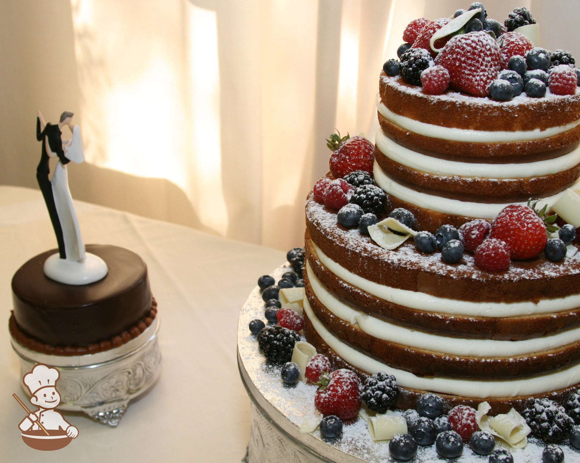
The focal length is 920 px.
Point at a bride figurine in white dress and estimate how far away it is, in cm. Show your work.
Position in the image: (63, 205)
Edges: (39, 111), (76, 284)
Size in the image = √((76 - 39)² + (284 - 111)²) = 177 px
Actual size ≈ 17.2 cm
Distance = focal length · actual size / size in the image = 920 · 17.2 / 177 = 89.4 cm
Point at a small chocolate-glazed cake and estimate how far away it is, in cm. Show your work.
Position in the image: (82, 306)
Edges: (10, 318), (150, 293)
Size in the image = √((150 - 10)² + (318 - 293)²) = 142 px
Actual size ≈ 13.7 cm
Distance = focal length · actual size / size in the image = 920 · 13.7 / 142 = 88.8 cm
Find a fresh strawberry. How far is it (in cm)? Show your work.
Position in the image: (471, 62)
Edges: (465, 33), (478, 95)
Size in the image = √((478 - 465)² + (95 - 33)²) = 63 px
Actual size ≈ 4.9 cm
Distance = focal length · actual size / size in the image = 920 · 4.9 / 63 = 71.6 cm
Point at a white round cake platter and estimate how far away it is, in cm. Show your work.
Position in the image: (102, 375)
Edges: (21, 385), (160, 368)
Size in the image = √((160 - 21)² + (385 - 368)²) = 140 px
Actual size ≈ 13.7 cm
Distance = focal length · actual size / size in the image = 920 · 13.7 / 140 = 90.0 cm
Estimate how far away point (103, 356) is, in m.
0.886
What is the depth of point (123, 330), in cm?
90.3
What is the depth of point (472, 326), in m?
0.694
